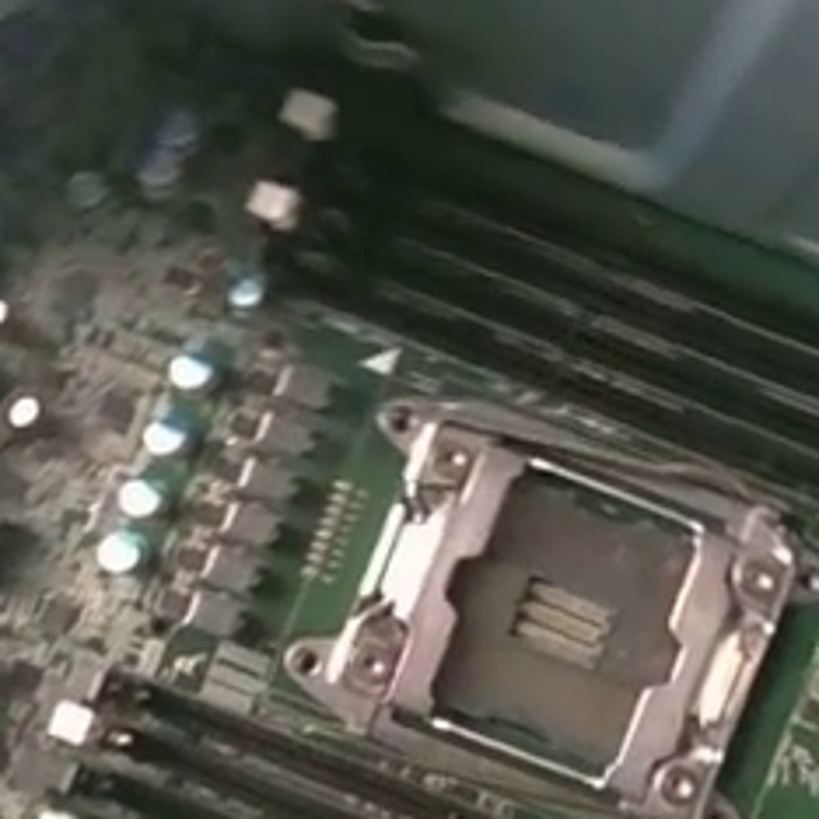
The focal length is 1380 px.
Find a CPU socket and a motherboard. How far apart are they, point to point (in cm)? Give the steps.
CPU socket: pixel (561, 621), depth ≈ 29.6 cm
Motherboard: pixel (484, 621), depth ≈ 29.5 cm
Offset across the image ≈ 1.7 cm
Depth offset = 29.6 − 29.5 = 0.1 cm
Total distance = √(offset across the image² + depth offset²) = √(1.7² + 0.1²) = 1.7 cm
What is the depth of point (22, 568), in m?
0.299
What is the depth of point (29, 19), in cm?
30.1
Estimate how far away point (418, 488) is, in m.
0.294
